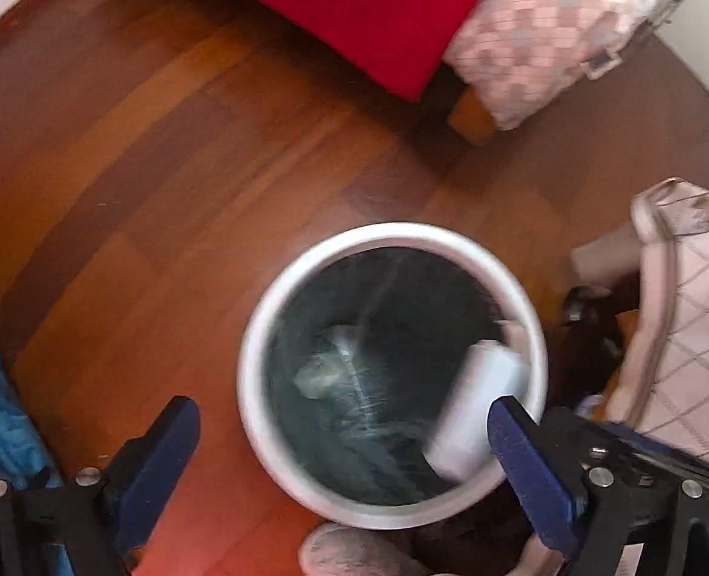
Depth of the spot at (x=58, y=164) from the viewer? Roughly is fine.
Approx. 52 centimeters
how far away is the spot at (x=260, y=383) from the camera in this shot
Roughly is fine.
Approx. 26 centimeters
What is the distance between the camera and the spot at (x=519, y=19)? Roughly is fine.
Approx. 34 centimeters
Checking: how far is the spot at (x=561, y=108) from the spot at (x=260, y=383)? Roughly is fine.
Approx. 94 centimeters
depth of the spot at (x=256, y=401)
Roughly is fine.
Approx. 25 centimeters
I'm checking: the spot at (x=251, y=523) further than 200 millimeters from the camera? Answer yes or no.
Yes
